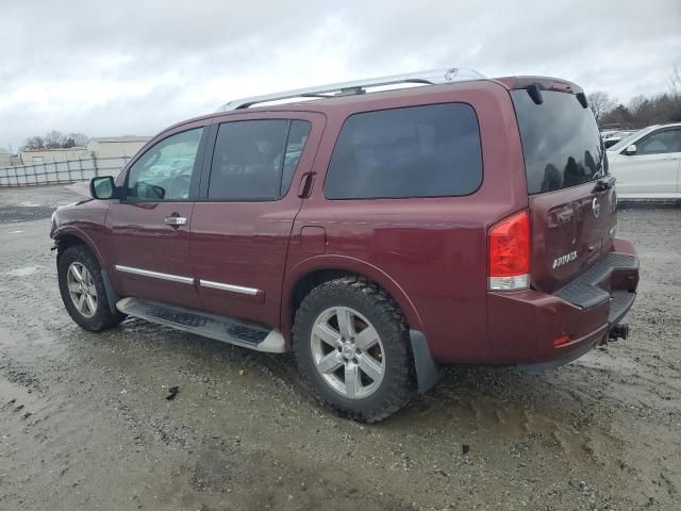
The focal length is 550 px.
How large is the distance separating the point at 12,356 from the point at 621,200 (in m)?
10.9

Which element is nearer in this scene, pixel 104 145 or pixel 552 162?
pixel 552 162

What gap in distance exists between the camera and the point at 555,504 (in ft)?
8.06

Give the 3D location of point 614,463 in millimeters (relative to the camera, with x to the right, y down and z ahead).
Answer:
(1336, 1014, 2705)

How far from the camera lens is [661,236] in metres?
8.12

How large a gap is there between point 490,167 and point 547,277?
595 millimetres

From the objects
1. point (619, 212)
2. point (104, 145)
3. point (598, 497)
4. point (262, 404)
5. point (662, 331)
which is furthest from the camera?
point (104, 145)

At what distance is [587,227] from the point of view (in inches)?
119

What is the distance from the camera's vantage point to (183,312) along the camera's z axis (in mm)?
4207

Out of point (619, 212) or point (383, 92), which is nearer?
point (383, 92)

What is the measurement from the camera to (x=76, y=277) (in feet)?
16.7

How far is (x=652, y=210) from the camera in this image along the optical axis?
10812 millimetres

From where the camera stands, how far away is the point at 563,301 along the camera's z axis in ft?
8.58

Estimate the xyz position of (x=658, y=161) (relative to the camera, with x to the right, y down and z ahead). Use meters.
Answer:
(5.99, -1.78, 10.47)

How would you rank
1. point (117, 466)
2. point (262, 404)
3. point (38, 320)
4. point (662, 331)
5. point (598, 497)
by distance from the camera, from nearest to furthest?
point (598, 497) < point (117, 466) < point (262, 404) < point (662, 331) < point (38, 320)

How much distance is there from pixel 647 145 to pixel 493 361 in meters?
9.76

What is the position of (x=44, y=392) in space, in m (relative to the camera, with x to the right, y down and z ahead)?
(-2.07, 0.96, 3.88)

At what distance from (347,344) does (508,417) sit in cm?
102

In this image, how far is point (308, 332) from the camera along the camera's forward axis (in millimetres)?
3312

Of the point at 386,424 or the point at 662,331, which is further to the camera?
the point at 662,331

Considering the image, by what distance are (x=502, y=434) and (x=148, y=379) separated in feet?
8.08

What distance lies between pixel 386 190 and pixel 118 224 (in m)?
2.54

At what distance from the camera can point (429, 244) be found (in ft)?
8.94
